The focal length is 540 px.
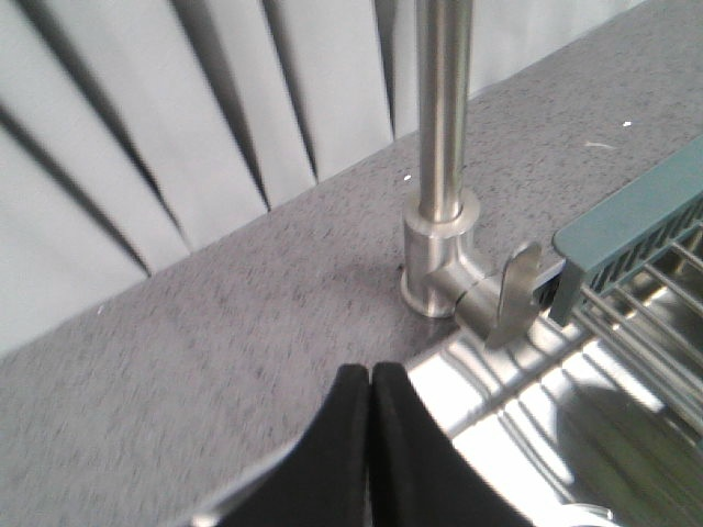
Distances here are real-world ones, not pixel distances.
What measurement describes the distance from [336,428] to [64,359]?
13.89 inches

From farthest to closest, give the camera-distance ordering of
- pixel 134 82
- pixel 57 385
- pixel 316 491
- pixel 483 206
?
pixel 483 206
pixel 57 385
pixel 134 82
pixel 316 491

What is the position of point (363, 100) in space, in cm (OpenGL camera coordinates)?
(1.9, 10.1, -39.2)

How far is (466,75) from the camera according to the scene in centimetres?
23.1

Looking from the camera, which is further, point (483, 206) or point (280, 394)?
point (483, 206)

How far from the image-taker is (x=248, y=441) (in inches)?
12.98

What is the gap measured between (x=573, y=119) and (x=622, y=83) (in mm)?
67

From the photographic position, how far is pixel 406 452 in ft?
0.25

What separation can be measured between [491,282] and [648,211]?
159mm

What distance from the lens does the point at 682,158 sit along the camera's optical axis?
0.41m

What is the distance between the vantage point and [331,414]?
0.288ft

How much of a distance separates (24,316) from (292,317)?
0.18 metres

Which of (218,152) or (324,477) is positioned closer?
(324,477)

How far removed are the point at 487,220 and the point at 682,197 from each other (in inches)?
5.30

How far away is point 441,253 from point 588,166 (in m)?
0.20

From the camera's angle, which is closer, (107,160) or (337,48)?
(107,160)

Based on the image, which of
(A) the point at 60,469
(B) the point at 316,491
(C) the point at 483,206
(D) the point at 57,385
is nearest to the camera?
(B) the point at 316,491

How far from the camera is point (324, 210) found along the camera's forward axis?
42.5cm

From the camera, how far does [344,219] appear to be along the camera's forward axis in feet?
1.37

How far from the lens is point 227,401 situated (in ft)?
1.13

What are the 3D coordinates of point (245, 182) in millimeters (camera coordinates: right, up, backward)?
(-66, 40, -385)

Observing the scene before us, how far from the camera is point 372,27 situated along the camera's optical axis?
354 mm

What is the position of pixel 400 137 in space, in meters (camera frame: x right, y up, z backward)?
(0.053, 0.086, -0.457)
